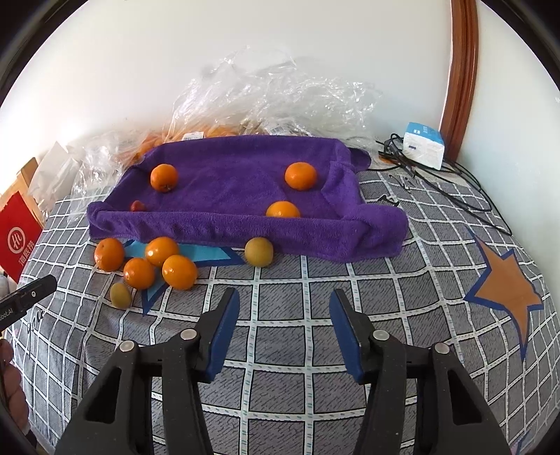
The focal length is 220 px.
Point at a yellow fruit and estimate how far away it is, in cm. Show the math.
Position in the image: (259, 251)
Edge pixels: (244, 252), (273, 252)
Apparent size = 273 - 244 = 29 px
Real size ~ 2.5 cm
Distance = focal length * real size / apparent size = 220 * 2.5 / 29 = 19.0 cm
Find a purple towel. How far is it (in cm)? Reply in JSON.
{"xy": [230, 179], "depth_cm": 29.1}
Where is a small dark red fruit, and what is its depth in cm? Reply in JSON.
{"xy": [137, 206], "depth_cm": 23.1}
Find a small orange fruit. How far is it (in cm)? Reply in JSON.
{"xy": [179, 272], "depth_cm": 16.7}
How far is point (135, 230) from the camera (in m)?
0.207
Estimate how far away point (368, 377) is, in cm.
6.1
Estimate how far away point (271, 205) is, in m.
0.210
